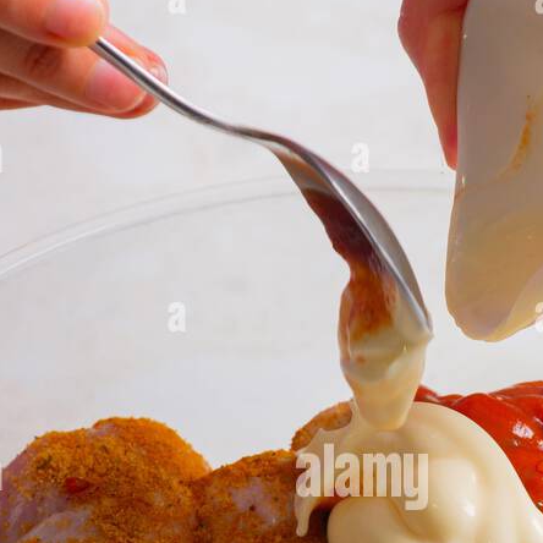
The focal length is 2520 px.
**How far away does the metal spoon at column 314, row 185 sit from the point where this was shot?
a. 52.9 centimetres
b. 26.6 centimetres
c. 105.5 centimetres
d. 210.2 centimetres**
a. 52.9 centimetres

